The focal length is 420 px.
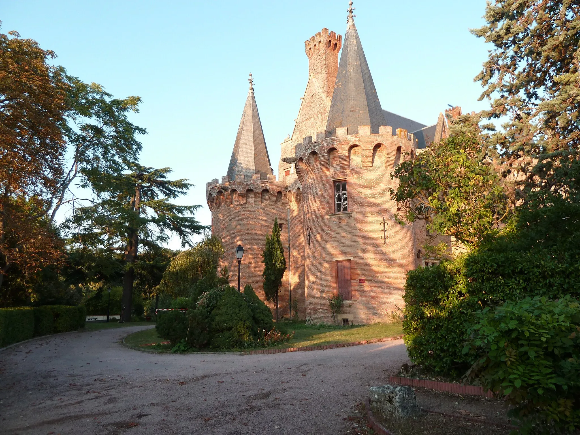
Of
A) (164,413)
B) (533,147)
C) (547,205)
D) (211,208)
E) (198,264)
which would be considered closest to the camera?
(164,413)

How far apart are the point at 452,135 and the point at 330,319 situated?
11.6m

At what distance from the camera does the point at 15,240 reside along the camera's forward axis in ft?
58.7

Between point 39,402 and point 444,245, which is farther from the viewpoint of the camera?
point 444,245

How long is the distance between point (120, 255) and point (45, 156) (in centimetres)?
2025

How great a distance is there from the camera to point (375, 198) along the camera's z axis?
20.8 metres

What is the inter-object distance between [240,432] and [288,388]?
2189 mm

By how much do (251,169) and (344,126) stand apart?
8871 millimetres

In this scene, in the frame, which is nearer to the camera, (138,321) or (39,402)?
(39,402)

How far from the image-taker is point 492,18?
12258 mm

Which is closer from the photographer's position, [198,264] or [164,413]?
[164,413]

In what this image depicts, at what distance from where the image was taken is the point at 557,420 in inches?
129

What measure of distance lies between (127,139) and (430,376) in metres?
19.4

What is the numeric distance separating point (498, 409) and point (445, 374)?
1675mm

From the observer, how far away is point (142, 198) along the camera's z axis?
3412 cm

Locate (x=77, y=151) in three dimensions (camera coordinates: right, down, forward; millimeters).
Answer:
(-9833, -3046, 19297)

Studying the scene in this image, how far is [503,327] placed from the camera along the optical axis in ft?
11.3

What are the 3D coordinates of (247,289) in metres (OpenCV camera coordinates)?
(-1.55, 2.65, 15.39)

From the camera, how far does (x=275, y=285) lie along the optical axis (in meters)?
24.7

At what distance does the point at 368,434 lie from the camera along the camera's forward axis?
483 cm

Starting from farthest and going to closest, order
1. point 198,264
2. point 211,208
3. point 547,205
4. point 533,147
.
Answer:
point 211,208 > point 198,264 > point 533,147 > point 547,205

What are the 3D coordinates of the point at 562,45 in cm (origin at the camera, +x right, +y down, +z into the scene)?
(741, -468, 1132)

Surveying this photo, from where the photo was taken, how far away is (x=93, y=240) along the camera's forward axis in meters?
21.8
